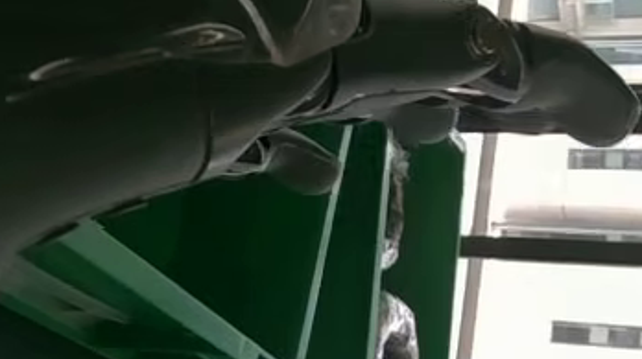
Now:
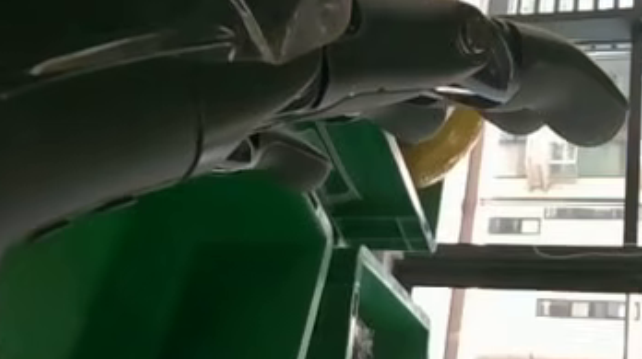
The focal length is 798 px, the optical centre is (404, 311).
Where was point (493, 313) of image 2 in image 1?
[525, 162]
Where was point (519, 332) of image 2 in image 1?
[551, 183]
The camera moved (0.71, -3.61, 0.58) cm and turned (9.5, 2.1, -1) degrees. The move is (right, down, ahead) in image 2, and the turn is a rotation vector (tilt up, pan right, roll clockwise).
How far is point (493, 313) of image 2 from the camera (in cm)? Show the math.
In image 1: (525, 162)
Lens distortion: small
Corrected for the turn = (525, 162) rotated by (-9.5, -2.1, 1) degrees = (495, 298)
Shift in y = 298 − 313 = -15 px
Pixels from centre = 298 − 311 = -13 px
Depth = (focal length × move down − pixels from centre × move ahead) ÷ shift = (798 × (-3.61) − (-13) × 0.58) ÷ (-15) = (-2880.78 − (-7.54)) ÷ (-15) = -2873.24 ÷ (-15) = 191.5 cm
